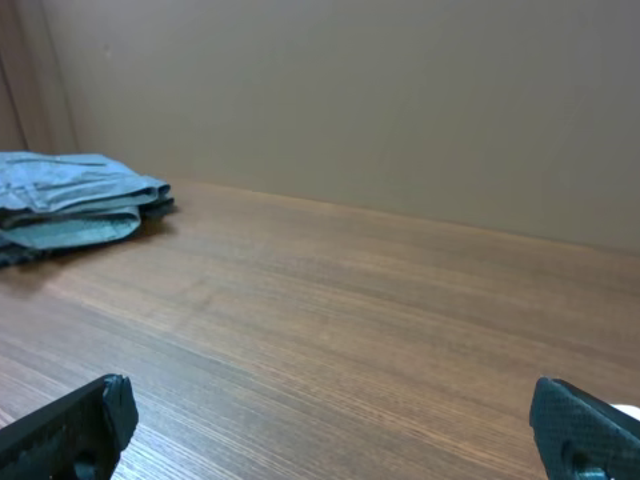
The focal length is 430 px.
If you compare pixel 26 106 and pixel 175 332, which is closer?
pixel 175 332

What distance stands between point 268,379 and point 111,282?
10.26 inches

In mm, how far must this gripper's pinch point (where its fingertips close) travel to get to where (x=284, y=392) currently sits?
266

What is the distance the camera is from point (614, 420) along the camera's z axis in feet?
0.228

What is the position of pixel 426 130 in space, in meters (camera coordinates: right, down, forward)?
(0.147, -0.152, 0.591)

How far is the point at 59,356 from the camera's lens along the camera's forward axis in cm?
39.5

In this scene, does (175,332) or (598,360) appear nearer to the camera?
(598,360)

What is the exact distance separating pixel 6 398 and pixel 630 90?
66.9 centimetres

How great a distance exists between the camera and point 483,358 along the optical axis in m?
0.371

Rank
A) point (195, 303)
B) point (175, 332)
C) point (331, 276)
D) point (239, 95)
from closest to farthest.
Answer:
point (175, 332)
point (195, 303)
point (331, 276)
point (239, 95)

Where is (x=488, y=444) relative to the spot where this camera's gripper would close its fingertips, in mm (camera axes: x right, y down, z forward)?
(113, 106, 197)

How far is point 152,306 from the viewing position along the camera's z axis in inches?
18.25

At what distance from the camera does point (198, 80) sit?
745 millimetres

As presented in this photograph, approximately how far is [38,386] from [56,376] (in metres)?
0.014

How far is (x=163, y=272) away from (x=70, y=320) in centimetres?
11.3

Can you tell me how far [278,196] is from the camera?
75.6 centimetres

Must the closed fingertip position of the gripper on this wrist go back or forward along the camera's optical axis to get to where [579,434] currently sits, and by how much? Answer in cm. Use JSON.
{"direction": "back", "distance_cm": 1.8}

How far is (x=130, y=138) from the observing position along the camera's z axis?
89.3 centimetres

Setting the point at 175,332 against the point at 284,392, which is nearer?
the point at 284,392

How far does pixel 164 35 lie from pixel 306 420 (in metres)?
0.688

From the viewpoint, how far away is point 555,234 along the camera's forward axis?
1.853 ft

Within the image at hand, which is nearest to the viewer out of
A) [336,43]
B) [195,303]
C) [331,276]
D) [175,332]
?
[175,332]

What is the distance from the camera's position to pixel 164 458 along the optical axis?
29.6cm

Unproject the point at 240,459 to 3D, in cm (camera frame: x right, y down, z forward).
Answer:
(-5.3, 14.8, 29.2)

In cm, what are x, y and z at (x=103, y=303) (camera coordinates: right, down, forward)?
(-23.2, 6.8, 47.0)

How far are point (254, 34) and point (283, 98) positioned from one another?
0.102m

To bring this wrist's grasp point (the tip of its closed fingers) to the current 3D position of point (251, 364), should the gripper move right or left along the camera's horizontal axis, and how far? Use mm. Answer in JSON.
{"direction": "left", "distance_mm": 62}
